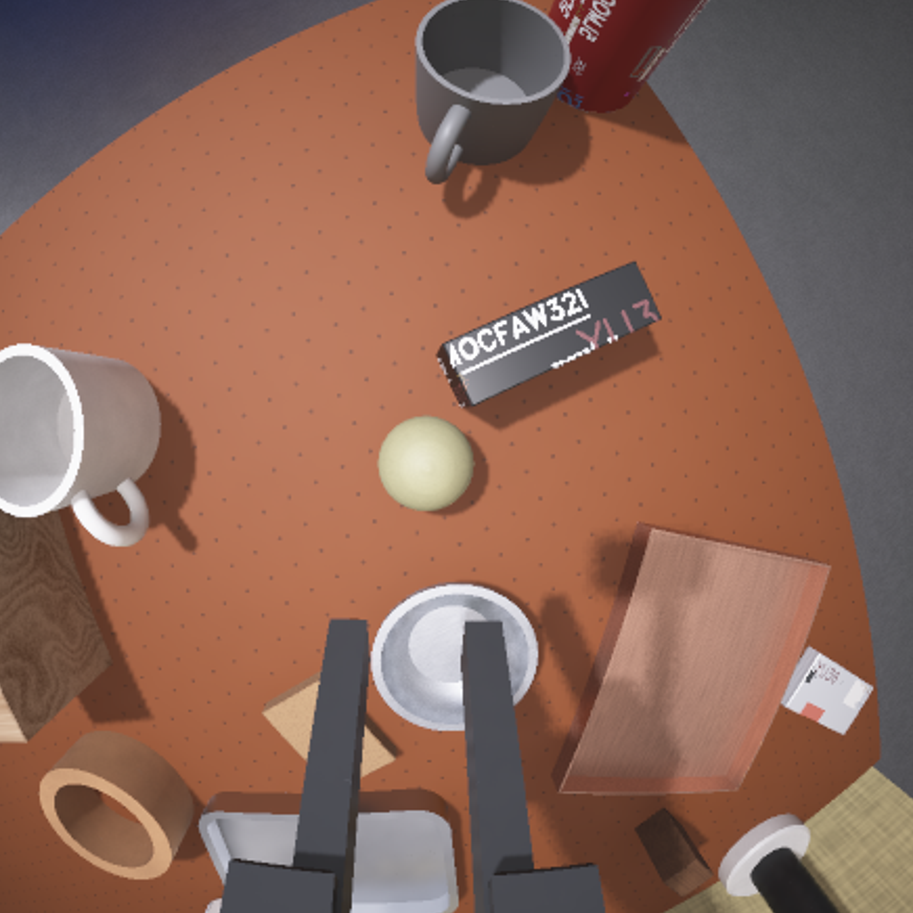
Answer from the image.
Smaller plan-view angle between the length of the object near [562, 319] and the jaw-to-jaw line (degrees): 26
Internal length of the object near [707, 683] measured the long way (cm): 17
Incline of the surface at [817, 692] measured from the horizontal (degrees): 0
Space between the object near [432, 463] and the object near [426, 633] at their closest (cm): 4
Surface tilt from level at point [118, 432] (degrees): 90
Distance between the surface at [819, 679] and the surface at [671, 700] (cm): 12
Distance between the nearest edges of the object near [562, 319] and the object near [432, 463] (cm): 1
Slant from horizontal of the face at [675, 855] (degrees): 90
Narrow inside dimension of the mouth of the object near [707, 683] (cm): 14
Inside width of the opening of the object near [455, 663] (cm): 8
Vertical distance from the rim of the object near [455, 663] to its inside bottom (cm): 2
